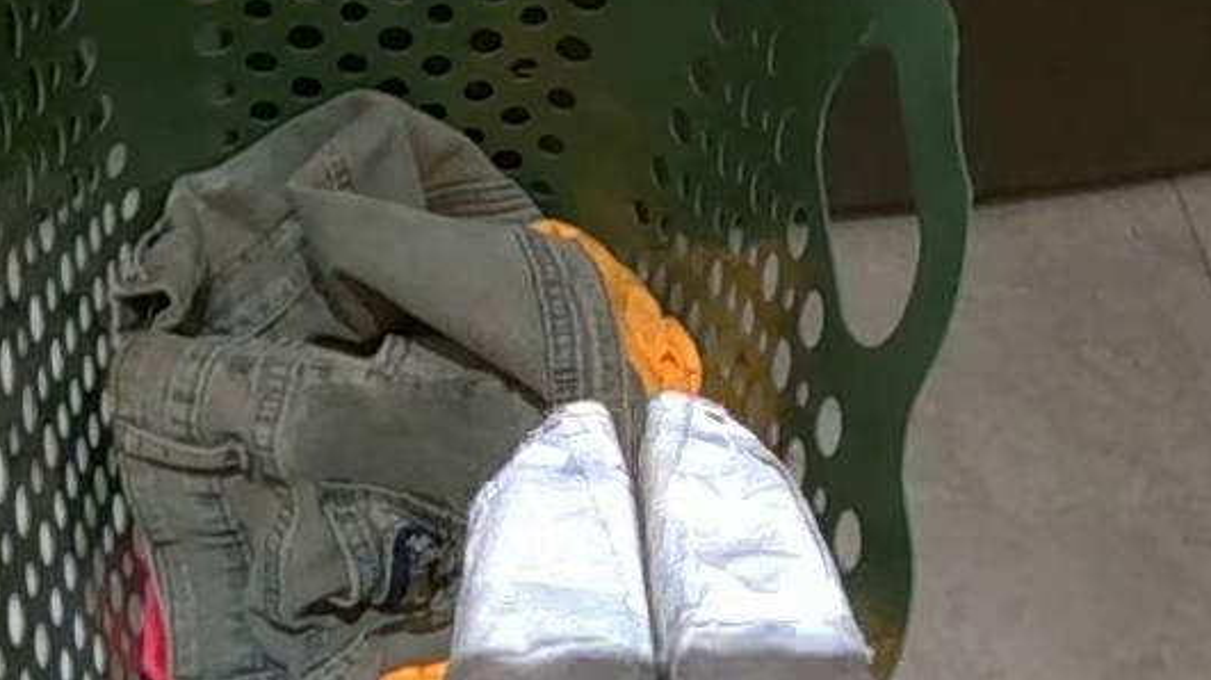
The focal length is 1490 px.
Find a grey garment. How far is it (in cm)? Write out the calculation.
Position in the image: (368, 325)
Endpoints: (135, 516), (592, 264)
Size in the image = √((592 − 135)² + (516 − 264)²) = 522 px
Real size ≈ 21.2 cm
Depth = focal length × real size ÷ size in the image = 1490 × 21.2 ÷ 522 = 60.5 cm
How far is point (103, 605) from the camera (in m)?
0.591
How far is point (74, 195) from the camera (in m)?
0.564
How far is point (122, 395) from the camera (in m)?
0.581
